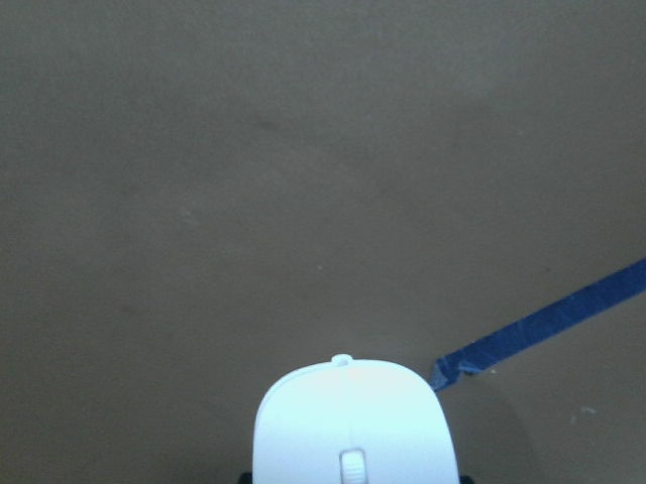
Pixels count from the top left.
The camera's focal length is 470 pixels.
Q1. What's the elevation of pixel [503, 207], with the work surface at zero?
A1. 0 mm

